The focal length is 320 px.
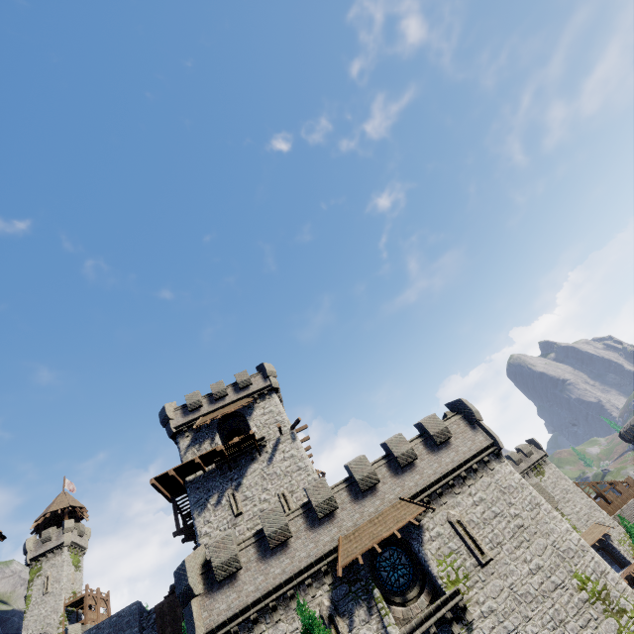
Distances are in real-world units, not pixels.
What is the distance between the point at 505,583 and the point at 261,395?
74.5ft

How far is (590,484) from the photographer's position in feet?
167

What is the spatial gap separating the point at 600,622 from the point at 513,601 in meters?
3.79

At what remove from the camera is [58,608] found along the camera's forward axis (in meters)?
44.2

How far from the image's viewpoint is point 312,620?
12.9 meters

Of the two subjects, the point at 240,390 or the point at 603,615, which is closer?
the point at 603,615

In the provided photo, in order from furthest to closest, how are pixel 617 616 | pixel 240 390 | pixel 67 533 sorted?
pixel 67 533, pixel 240 390, pixel 617 616

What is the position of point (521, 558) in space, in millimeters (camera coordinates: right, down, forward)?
(10990, 12960, 17031)

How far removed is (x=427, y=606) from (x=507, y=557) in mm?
5084

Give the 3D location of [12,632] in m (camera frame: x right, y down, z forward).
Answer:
(-69.01, 71.48, 71.81)

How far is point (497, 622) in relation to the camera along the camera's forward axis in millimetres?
15297

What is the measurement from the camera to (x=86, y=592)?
45469 mm

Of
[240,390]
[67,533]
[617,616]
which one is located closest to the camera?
[617,616]

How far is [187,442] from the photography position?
28.8 meters

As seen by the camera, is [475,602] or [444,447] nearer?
[475,602]

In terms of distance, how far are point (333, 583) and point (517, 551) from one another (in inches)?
400

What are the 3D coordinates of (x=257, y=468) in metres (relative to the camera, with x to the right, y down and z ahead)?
(-5.05, 12.73, 26.72)

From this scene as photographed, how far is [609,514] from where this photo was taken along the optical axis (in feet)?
156

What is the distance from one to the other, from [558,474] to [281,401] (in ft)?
152

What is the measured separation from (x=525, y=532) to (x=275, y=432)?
19151 millimetres

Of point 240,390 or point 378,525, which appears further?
point 240,390

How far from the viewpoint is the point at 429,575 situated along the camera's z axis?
55.6 feet

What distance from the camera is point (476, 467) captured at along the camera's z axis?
2036 cm
